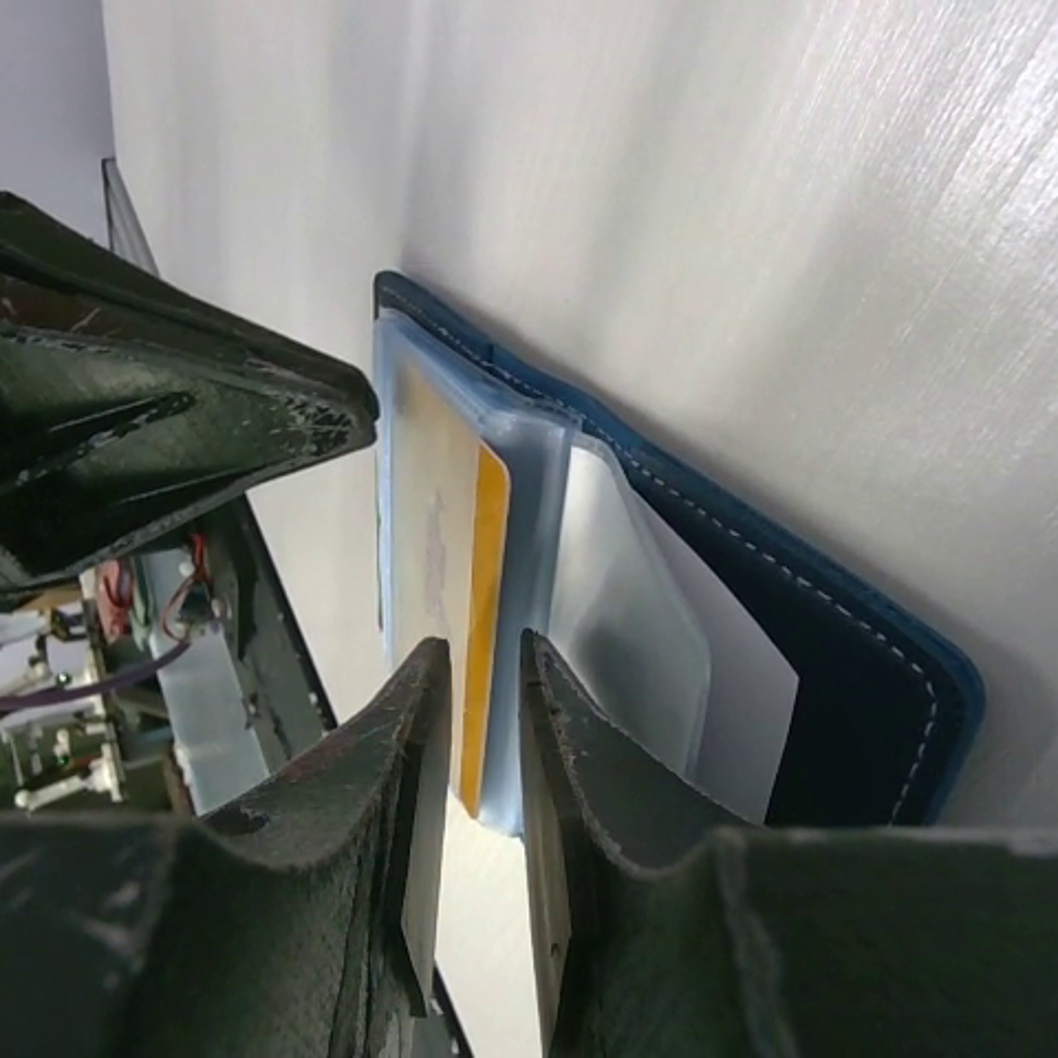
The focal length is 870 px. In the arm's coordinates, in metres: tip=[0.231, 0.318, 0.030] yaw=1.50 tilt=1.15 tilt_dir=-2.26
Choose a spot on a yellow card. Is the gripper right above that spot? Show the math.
Yellow card: pixel (450, 483)
Going straight down, the gripper lands at: (575, 632)
Gap right in the picture ≈ -0.021 m
Gap up in the picture ≈ 0.025 m
Picture right, in the arm's axes = (cos(yaw), sin(yaw)) = (cos(1.50), sin(1.50)) = (0.071, 0.997)
Picture up, in the arm's axes = (-sin(yaw), cos(yaw)) = (-0.997, 0.071)
Move = gap right · picture right + gap up · picture up = -0.021 · (0.071, 0.997) + 0.025 · (-0.997, 0.071) = (-0.026, -0.019) m
Target = tip + move = (0.231, 0.318) + (-0.026, -0.019) = (0.205, 0.299) m
Distance to move = √((-0.026)² + (-0.019)²) = 0.032 m
Lined up (within 0.02 m)? 0.032 ≥ 0.02, so no
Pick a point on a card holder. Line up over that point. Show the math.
Card holder: pixel (887, 717)
Going straight down, the gripper lands at: (575, 632)
Gap right in the picture ≈ 0.068 m
Gap up in the picture ≈ 0.019 m (measured in the arm's xy plane; from this camera angle, the point appears below the landing spot)
Picture right, in the arm's axes = (cos(yaw), sin(yaw)) = (cos(1.50), sin(1.50)) = (0.071, 0.997)
Picture up, in the arm's axes = (-sin(yaw), cos(yaw)) = (-0.997, 0.071)
Move = gap right · picture right + gap up · picture up = 0.068 · (0.071, 0.997) + 0.019 · (-0.997, 0.071) = (-0.014, 0.069) m
Target = tip + move = (0.231, 0.318) + (-0.014, 0.069) = (0.217, 0.387) m
Distance to move = √((-0.014)² + 0.069²) = 0.070 m
Lined up before moving (within 0.02 m)? 0.070 ≥ 0.02, so no
